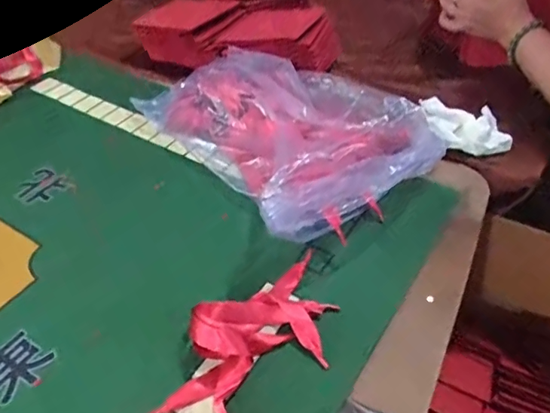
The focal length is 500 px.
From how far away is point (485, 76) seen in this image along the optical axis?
28.80 inches

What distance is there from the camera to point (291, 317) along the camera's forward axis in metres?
0.464

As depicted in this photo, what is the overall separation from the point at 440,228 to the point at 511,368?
0.278 m

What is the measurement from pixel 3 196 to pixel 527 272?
0.730 metres

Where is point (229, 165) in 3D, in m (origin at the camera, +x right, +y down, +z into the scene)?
(-0.057, -0.052, 0.629)

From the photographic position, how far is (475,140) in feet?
2.150

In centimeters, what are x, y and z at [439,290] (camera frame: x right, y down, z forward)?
(17.7, 9.0, 54.0)

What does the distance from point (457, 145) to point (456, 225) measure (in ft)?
0.414

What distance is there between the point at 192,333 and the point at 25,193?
0.311 meters

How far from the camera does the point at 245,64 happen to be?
694mm

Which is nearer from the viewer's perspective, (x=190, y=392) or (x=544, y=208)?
(x=190, y=392)

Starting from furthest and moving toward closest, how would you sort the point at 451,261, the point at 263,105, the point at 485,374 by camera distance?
the point at 485,374
the point at 263,105
the point at 451,261

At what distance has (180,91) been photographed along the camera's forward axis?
71.7 cm

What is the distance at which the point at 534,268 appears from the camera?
0.731m

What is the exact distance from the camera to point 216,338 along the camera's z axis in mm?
428

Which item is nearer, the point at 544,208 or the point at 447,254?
the point at 447,254

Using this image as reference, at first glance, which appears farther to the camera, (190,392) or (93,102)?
(93,102)

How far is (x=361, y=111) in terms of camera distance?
24.55 inches

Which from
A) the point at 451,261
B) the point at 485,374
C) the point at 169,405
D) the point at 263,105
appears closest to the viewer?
the point at 169,405

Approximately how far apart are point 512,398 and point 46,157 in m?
0.697

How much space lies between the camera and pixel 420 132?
1.957 feet

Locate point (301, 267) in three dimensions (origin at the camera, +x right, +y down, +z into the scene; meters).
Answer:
(0.028, 0.063, 0.516)

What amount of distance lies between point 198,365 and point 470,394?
1.412 ft
